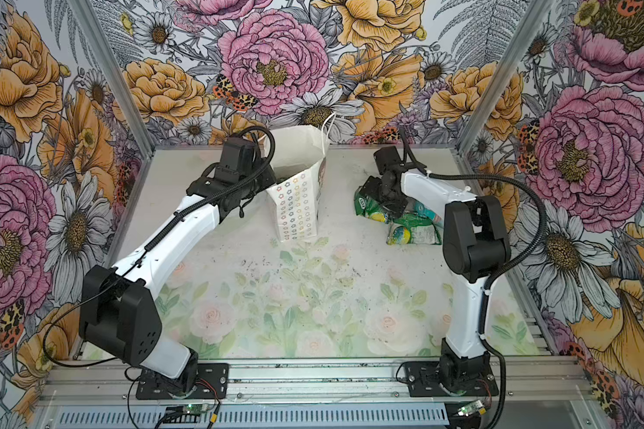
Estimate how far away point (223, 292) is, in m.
0.894
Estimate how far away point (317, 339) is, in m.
0.815
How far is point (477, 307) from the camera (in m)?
0.602
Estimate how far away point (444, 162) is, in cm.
123.8
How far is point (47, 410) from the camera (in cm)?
72.6
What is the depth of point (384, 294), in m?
0.891
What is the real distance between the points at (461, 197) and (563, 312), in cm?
52.2
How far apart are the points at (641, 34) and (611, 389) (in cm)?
73.3
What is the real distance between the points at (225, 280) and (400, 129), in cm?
81.0
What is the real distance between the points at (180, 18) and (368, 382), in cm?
104.5
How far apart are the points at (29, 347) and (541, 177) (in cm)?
130.6
